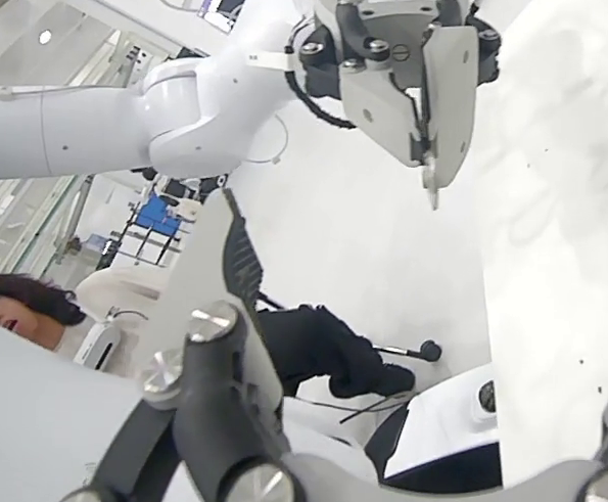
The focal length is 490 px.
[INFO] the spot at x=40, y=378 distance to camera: 434 millimetres
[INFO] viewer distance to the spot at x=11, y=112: 511 millimetres
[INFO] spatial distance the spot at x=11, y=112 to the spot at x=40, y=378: 254 millimetres
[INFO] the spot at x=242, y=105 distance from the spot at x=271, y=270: 3254 millimetres
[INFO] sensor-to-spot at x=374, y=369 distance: 1470 millimetres
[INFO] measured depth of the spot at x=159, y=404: 101 millimetres
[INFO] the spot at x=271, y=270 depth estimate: 3726 millimetres
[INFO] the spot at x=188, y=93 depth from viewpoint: 490 millimetres
